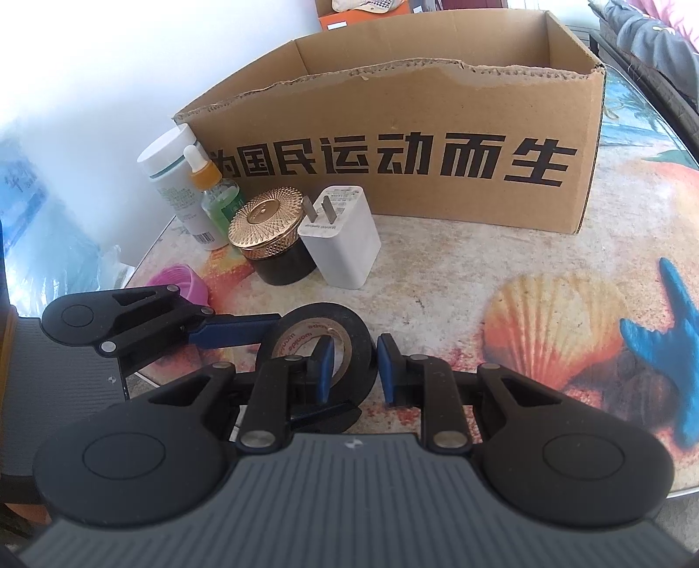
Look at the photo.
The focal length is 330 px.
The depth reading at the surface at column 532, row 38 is 0.234 m.
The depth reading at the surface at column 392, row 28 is 0.292 m.
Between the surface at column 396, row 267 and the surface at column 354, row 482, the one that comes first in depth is the surface at column 354, row 482.
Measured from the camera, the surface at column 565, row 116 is 0.119 m away.
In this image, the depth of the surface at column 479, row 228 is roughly 0.204 m.
